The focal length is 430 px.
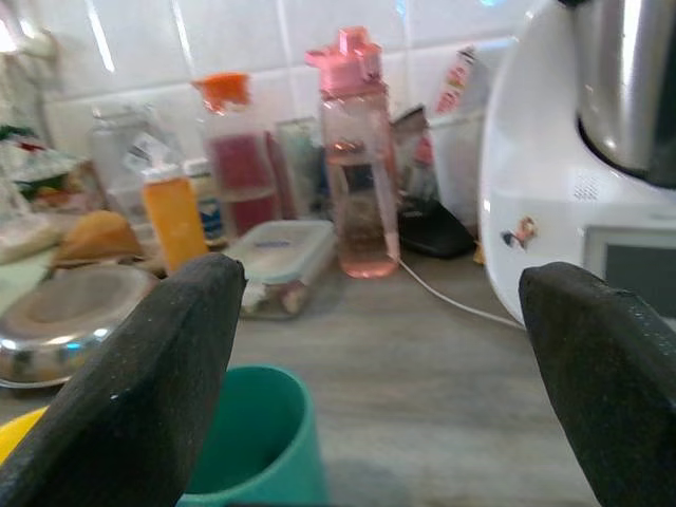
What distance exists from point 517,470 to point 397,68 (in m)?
0.517

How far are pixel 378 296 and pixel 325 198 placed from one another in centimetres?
21.4

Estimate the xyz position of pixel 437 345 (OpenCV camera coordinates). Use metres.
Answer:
(0.088, 0.087, 0.371)

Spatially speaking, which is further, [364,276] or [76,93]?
[76,93]

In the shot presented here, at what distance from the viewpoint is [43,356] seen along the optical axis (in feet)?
1.227

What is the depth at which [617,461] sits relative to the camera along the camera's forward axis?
0.067 metres

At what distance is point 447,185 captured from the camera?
1.777ft

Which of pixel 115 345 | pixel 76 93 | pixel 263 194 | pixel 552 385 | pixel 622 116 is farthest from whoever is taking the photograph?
pixel 76 93

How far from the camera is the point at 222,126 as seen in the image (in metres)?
0.562

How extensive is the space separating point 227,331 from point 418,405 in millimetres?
254

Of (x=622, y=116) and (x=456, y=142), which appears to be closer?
(x=622, y=116)

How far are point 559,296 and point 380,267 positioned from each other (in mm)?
429

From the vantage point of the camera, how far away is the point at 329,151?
48.0 centimetres

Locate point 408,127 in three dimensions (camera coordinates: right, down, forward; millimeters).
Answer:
(90, -149, 538)

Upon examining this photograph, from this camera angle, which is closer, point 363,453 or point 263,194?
point 363,453

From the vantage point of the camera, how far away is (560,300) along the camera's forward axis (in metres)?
0.084

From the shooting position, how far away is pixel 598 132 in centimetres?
36.4

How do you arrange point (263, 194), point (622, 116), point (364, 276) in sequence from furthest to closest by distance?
point (263, 194) > point (364, 276) > point (622, 116)

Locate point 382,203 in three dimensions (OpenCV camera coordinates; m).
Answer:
(0.054, -0.049, 0.497)

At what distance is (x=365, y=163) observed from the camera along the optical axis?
0.473m

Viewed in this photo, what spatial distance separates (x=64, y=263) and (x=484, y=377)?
507 mm

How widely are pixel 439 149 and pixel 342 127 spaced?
140 millimetres

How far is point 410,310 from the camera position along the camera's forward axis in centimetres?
43.1
